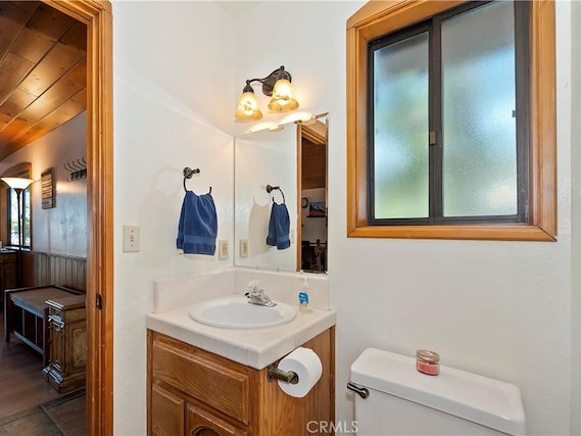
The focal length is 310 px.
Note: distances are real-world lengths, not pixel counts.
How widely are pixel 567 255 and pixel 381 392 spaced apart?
28.3 inches

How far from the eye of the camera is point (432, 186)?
1292 millimetres

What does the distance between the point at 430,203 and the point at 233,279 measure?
109cm

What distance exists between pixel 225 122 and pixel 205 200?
0.52 meters

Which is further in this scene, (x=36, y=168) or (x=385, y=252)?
(x=36, y=168)

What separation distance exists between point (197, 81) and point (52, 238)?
115 inches

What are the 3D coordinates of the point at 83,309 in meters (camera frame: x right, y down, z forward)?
(-1.46, 0.65, 2.09)

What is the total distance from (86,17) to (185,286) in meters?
1.19

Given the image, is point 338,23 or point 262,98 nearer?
point 338,23

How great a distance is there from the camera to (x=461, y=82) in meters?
1.25

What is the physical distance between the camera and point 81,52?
69.0 inches

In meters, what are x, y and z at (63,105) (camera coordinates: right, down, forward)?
(-1.96, -0.97, 2.55)

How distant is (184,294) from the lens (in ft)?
4.72

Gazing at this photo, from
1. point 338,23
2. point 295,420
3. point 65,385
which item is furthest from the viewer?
point 65,385

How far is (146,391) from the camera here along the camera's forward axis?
1312 millimetres

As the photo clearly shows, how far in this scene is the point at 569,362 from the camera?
0.97 m

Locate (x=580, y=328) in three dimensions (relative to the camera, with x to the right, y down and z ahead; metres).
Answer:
(0.81, 0.31, 0.89)

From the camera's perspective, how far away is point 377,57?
4.75 ft

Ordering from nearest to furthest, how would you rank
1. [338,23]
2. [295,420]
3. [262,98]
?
1. [295,420]
2. [338,23]
3. [262,98]

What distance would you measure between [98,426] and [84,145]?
2.50 meters

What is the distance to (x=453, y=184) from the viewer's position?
1252 mm

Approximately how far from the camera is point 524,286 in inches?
40.8

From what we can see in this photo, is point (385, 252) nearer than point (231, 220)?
Yes
